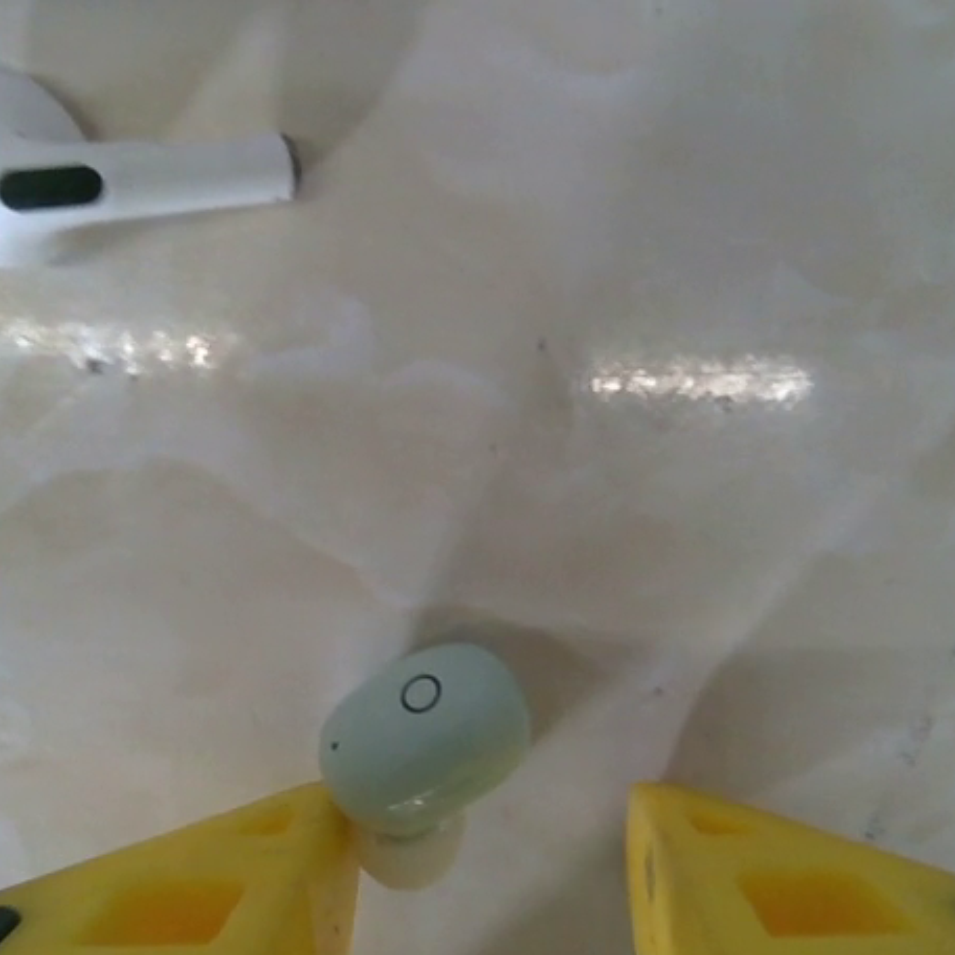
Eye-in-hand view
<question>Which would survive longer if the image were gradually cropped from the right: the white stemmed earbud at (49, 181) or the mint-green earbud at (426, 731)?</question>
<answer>the white stemmed earbud</answer>
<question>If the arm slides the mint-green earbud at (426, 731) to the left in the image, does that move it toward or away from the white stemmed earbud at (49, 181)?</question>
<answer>toward</answer>
